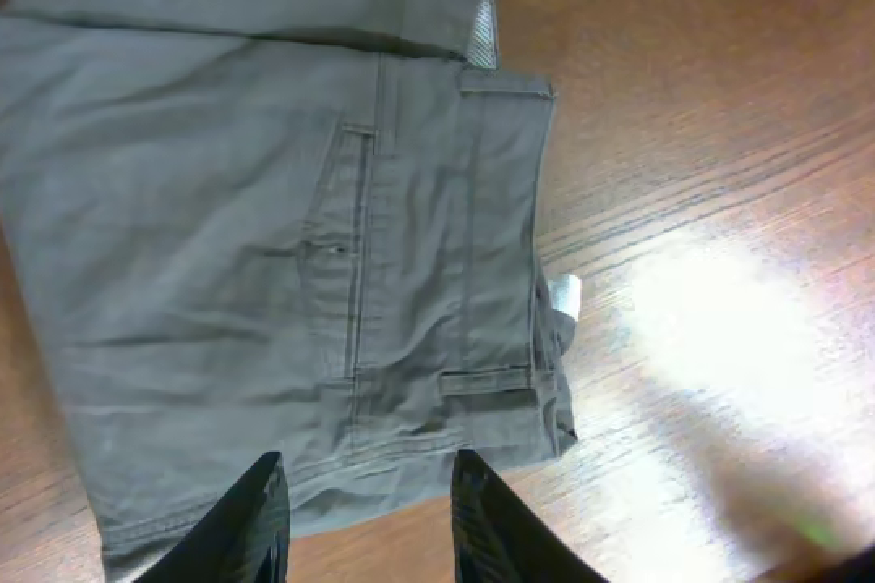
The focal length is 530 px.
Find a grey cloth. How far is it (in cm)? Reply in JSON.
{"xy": [263, 188], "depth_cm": 27.4}
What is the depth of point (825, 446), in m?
0.381
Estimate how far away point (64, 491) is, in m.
0.303
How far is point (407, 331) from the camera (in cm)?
28.6
